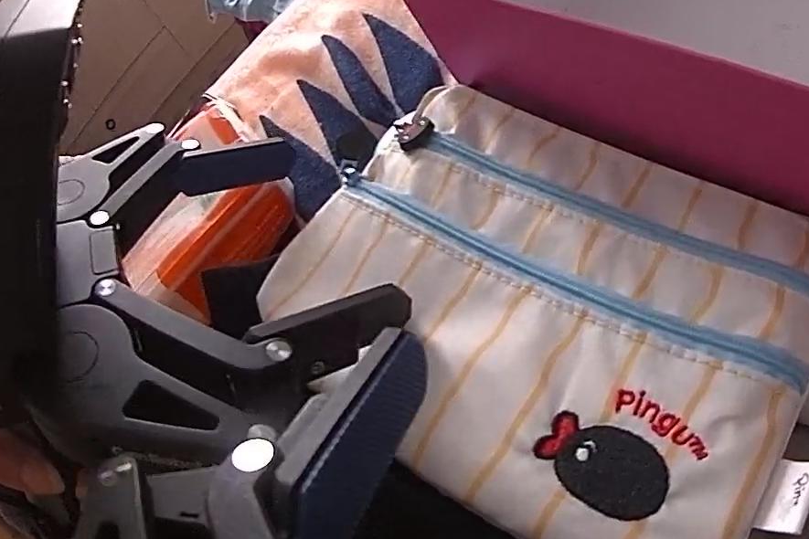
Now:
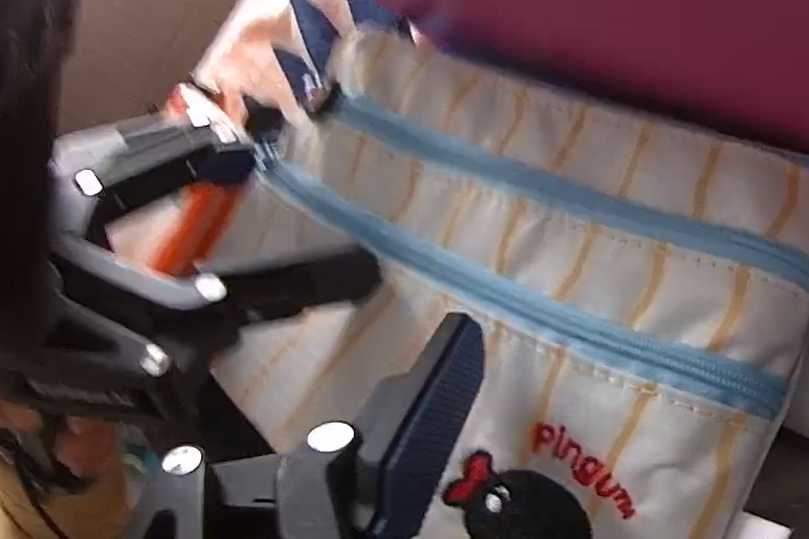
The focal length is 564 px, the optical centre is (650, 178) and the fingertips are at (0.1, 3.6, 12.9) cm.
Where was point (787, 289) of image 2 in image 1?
out of view
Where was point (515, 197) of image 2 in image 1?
[594, 221]
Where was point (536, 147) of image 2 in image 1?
[607, 189]
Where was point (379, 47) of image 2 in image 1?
[470, 99]
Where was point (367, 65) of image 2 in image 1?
[458, 112]
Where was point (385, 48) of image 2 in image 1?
[475, 101]
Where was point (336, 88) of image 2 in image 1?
[430, 126]
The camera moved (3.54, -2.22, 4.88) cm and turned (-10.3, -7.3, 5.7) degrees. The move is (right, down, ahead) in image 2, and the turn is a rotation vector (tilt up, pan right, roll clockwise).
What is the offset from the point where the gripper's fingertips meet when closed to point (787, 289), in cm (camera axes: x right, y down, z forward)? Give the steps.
Same point in image 1: out of view, so can't triangulate
Estimated depth: about 12.2 cm
Right of the camera: about 3.1 cm
Down from the camera: about 2.5 cm
From the fingertips = (right, down, depth) - fingertips = (3.1, 2.5, 12.2) - (0.1, 3.6, 12.9) = (3.0, -1.1, -0.7) cm
Between the fingers? maybe
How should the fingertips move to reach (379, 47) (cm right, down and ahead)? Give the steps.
Same point in image 1: (470, 99)
Lens distortion: too large to triangulate
Estimated depth: about 18.3 cm
Right of the camera: about -9.8 cm
Down from the camera: about -4.8 cm
From the fingertips = (right, down, depth) - fingertips = (-9.8, -4.8, 18.3) - (0.1, 3.6, 12.9) = (-9.9, -8.4, 5.4) cm
Between the fingers? no
